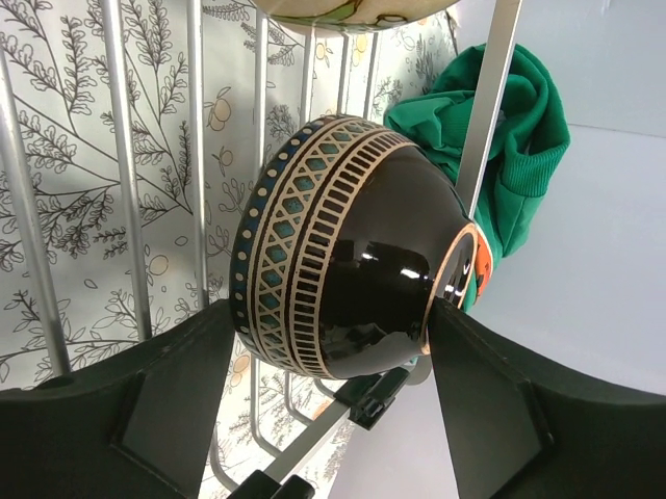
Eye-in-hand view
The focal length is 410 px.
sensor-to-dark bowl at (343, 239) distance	121 millimetres
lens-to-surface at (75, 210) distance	132 millimetres
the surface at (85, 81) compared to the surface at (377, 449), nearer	The surface at (85, 81)
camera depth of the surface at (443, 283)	139 millimetres
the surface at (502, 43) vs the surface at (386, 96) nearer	The surface at (502, 43)
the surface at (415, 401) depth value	475 millimetres
